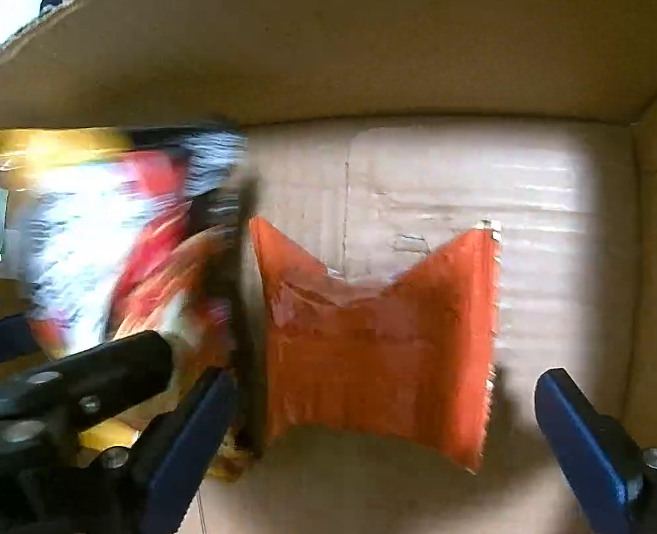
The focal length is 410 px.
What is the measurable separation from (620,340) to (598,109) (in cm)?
9.0

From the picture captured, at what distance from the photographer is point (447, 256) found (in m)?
0.123

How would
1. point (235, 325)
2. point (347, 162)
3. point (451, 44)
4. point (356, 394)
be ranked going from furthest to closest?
point (235, 325), point (347, 162), point (356, 394), point (451, 44)

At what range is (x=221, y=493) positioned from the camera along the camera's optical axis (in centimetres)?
18.9

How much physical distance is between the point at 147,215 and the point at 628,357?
0.186m

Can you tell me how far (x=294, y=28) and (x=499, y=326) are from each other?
0.411 feet

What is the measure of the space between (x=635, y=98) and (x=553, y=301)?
82 mm

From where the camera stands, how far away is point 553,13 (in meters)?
0.072

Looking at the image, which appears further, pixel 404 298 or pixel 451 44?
pixel 404 298

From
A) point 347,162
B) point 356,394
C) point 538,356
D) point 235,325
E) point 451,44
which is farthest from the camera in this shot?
point 235,325

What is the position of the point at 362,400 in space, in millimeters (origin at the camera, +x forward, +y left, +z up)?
(119, -10, -40)

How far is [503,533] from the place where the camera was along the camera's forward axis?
0.141 m

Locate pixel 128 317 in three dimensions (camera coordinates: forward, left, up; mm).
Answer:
(130, 70, -17)

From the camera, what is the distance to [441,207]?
0.151 m

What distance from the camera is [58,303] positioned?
0.434 ft

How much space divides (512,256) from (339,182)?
2.94 inches

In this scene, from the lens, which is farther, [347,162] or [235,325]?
[235,325]

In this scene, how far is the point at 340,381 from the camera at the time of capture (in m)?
0.120

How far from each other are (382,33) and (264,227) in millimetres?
73

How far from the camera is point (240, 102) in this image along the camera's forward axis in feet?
0.483

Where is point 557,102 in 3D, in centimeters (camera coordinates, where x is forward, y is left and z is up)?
(11.9, -7.9, 5.9)

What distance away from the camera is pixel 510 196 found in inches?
5.58
